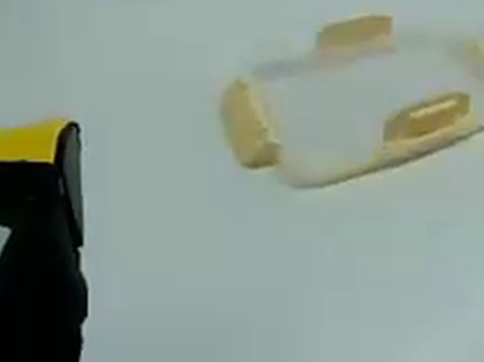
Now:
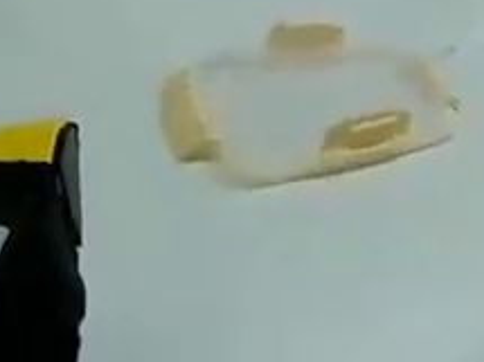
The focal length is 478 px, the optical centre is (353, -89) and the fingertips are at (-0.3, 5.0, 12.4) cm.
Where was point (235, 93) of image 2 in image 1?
[294, 95]
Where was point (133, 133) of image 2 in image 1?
[196, 145]
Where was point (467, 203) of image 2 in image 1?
out of view
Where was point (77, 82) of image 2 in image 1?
[132, 102]
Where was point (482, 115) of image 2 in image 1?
out of view
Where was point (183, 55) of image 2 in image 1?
[233, 64]
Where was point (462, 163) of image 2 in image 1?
out of view
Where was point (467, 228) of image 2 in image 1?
out of view
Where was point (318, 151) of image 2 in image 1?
[380, 143]
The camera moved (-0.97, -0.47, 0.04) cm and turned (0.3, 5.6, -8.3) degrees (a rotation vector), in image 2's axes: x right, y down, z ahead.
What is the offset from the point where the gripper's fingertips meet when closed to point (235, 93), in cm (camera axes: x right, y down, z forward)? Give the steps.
Same point in image 1: (294, 95)
Lens distortion: too large to triangulate
Depth by eye ≈ 28.6 cm
Right of the camera ≈ -7.6 cm
Down from the camera ≈ 11.8 cm
From the fingertips = (right, down, depth) - fingertips = (-7.6, 11.8, 28.6) - (-0.3, 5.0, 12.4) = (-7.3, 6.8, 16.2) cm
Would the fingertips close on that exact spot? no
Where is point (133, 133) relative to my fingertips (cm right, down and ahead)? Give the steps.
Same point in image 1: (196, 145)
Lens distortion: too large to triangulate
Depth by eye ≈ 22.5 cm
Right of the camera ≈ -12.2 cm
Down from the camera ≈ 12.4 cm
From the fingertips = (right, down, depth) - fingertips = (-12.2, 12.4, 22.5) - (-0.3, 5.0, 12.4) = (-11.9, 7.4, 10.1) cm
Would the fingertips close on that exact spot? no
